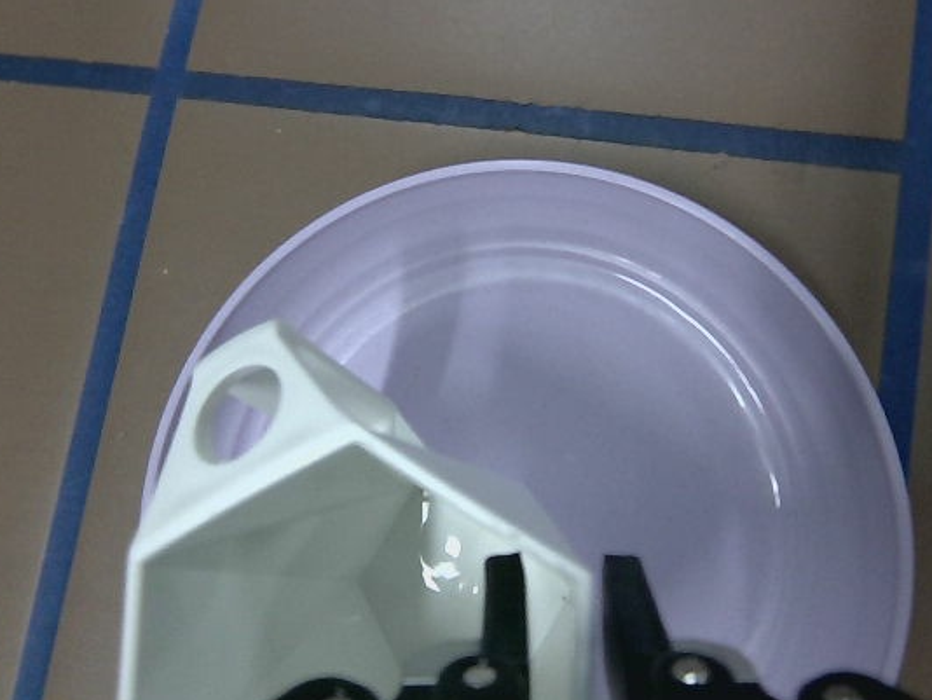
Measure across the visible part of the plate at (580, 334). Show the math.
Real size ≈ 18.2 cm
Opposite edges: (234, 292), (907, 498)
Apparent size = sqrt((907 - 234)^2 + (498 - 292)^2) = 704 px
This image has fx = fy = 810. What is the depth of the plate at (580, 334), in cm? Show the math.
Depth = focal length * real size / apparent size = 810 * 18.2 / 704 = 20.9 cm
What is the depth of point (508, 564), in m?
0.150
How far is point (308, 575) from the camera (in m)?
0.193
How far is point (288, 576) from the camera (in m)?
0.186
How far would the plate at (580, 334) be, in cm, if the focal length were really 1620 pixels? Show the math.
Depth = focal length * real size / apparent size = 1620 * 18.2 / 704 = 41.9 cm
